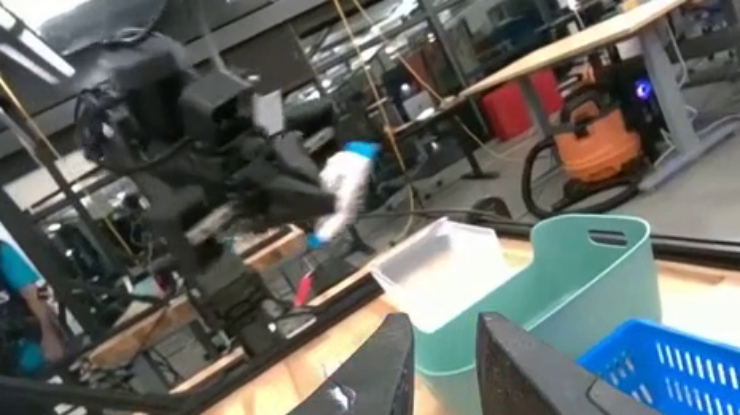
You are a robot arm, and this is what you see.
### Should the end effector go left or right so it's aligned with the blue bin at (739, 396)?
Right.

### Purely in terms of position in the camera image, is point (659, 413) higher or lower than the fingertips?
Lower.

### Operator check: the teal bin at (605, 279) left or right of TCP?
Right.

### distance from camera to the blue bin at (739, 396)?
26.7 centimetres.

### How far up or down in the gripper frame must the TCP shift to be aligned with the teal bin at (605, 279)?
Down 8.1 centimetres.

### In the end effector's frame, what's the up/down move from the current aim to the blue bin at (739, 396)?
Down 10.7 centimetres.

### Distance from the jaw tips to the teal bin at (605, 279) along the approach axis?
22.3 centimetres.

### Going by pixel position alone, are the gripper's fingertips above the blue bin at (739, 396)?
Yes.

